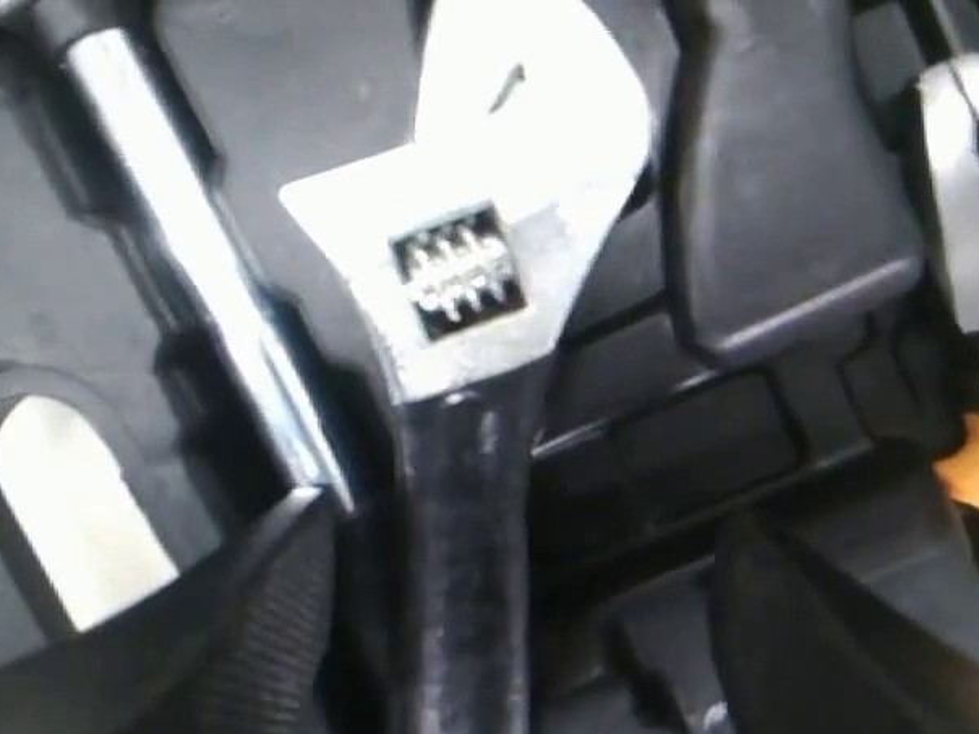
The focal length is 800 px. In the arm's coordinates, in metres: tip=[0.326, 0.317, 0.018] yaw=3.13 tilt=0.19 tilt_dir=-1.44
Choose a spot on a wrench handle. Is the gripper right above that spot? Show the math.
Wrench handle: at (459, 716)
Going straight down, the gripper lands at: (516, 581)
Offset right in the image ~ -0.008 m
Offset up in the image ~ -0.018 m
Image right, in the arm's axes = (cos(yaw), sin(yaw)) = (cos(3.13), sin(3.13)) = (-1.000, 0.012)
Image up, in the arm's axes = (-sin(yaw), cos(yaw)) = (-0.012, -1.000)
Move = offset right * image right + offset up * image up = -0.008 * (-1.000, 0.012) + (-0.018) * (-0.012, -1.000) = (0.008, 0.018) m
Goal = tip + move = (0.326, 0.317) + (0.008, 0.018) = (0.334, 0.335) m
Distance to move = sqrt(0.008**2 + 0.018**2) = 0.01970 m
Lined up (within 0.02 m)? 0.01970 < 0.02, so yes
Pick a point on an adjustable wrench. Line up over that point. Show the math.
Adjustable wrench: at (462, 235)
Going straight down, the gripper lands at: (516, 581)
Offset right in the image ~ -0.010 m
Offset up in the image ~ 0.051 m
Image right, in the arm's axes = (cos(yaw), sin(yaw)) = (cos(3.13), sin(3.13)) = (-1.000, 0.012)
Image up, in the arm's axes = (-sin(yaw), cos(yaw)) = (-0.012, -1.000)
Move = offset right * image right + offset up * image up = -0.010 * (-1.000, 0.012) + 0.051 * (-0.012, -1.000) = (0.009, -0.051) m
Goal = tip + move = (0.326, 0.317) + (0.009, -0.051) = (0.335, 0.266) m
Distance to move = sqrt(0.009**2 + (-0.051)**2) = 0.052 m
Lined up before moving (within 0.02 m)? 0.052 >= 0.02, so no
